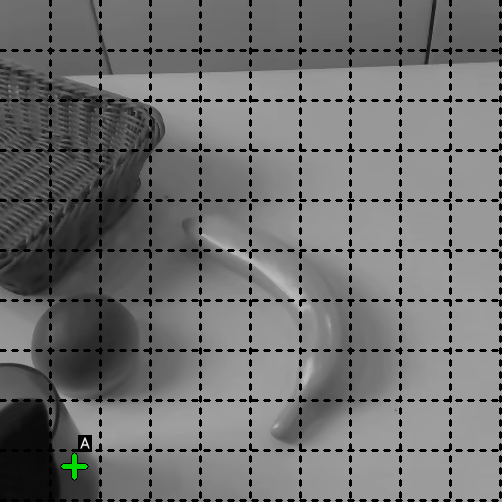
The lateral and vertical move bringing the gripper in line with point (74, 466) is 0.107 m left and 0.151 m down.
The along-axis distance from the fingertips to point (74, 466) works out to 0.161 m.
